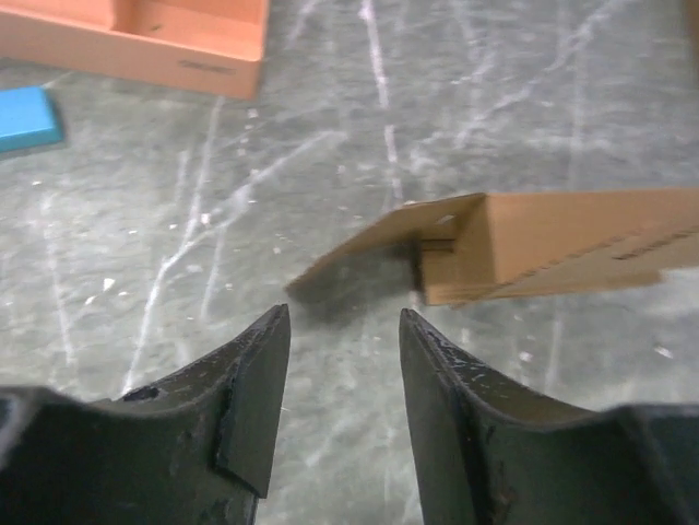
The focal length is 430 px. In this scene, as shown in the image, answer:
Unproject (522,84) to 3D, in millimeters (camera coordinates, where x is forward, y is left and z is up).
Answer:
(374, -154, 159)

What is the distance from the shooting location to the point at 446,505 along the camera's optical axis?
88mm

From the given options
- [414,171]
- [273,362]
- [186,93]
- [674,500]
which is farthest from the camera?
[414,171]

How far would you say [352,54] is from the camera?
32.8 cm

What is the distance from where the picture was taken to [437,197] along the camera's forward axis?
1.064ft

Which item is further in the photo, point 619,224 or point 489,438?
point 619,224

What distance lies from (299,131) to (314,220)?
0.065m

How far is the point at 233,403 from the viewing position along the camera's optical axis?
0.082 m

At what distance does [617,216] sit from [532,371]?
0.131 meters

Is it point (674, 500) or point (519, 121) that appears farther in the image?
point (519, 121)

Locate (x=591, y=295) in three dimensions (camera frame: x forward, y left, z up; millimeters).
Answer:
(348, -199, -25)

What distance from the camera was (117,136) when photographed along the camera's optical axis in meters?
0.263

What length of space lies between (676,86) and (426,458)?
1.702ft

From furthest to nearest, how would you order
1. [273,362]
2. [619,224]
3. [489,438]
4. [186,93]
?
[186,93] > [619,224] > [273,362] > [489,438]

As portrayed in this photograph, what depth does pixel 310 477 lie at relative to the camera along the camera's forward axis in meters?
0.257

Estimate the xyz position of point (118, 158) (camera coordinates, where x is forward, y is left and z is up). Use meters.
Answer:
(0.261, 0.141, 0.066)

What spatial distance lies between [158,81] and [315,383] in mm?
217

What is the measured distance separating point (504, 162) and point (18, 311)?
0.348 m

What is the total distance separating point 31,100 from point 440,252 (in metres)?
0.264

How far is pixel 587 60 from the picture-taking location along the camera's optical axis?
407 millimetres

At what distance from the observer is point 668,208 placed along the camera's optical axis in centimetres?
25.6

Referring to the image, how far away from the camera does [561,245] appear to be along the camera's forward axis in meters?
0.234

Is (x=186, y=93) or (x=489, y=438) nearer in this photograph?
(x=489, y=438)
